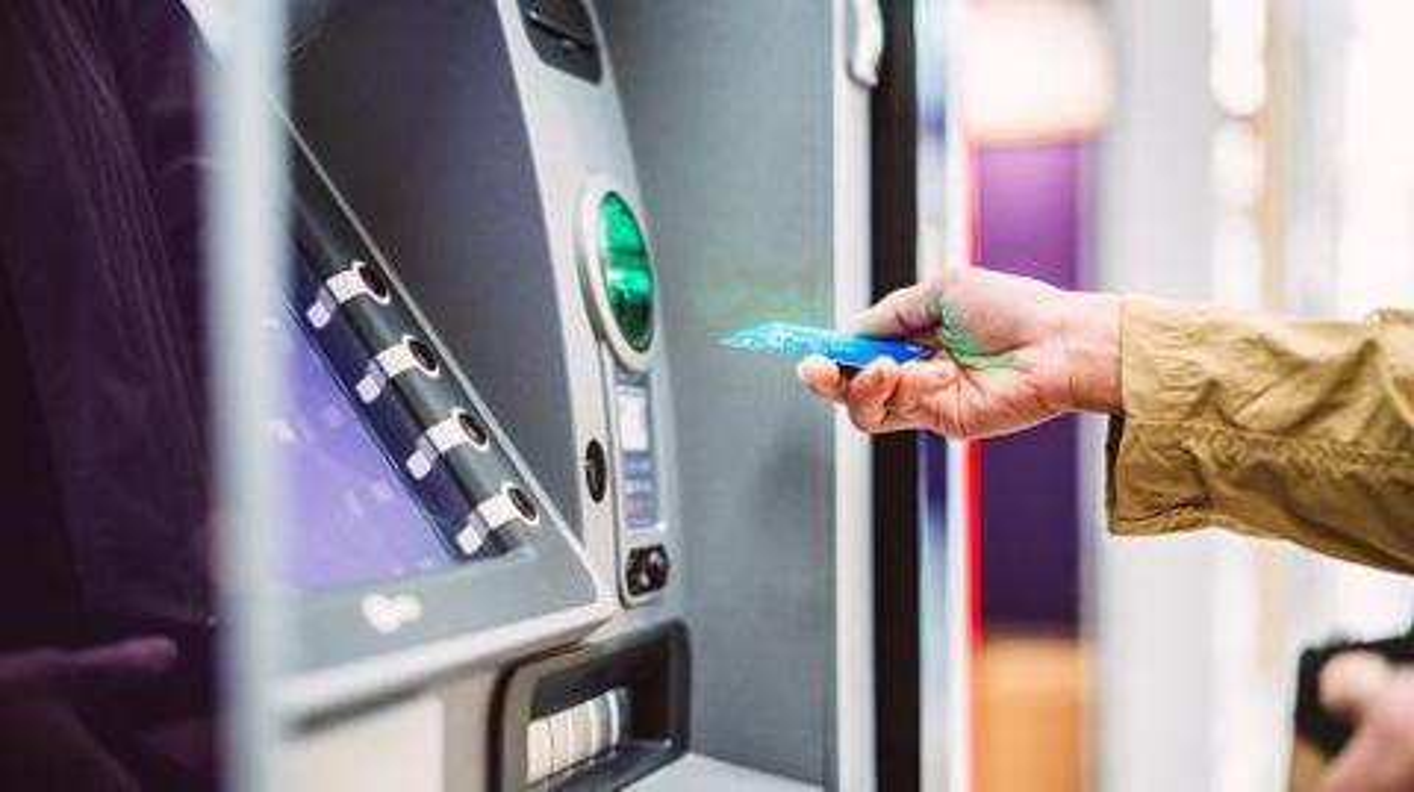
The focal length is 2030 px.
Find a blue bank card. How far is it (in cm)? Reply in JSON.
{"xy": [823, 343], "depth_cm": 83.3}
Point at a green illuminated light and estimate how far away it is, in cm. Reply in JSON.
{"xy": [625, 272], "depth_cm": 88.4}
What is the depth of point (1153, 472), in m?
0.852
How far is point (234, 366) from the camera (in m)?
0.571
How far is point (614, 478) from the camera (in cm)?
86.4
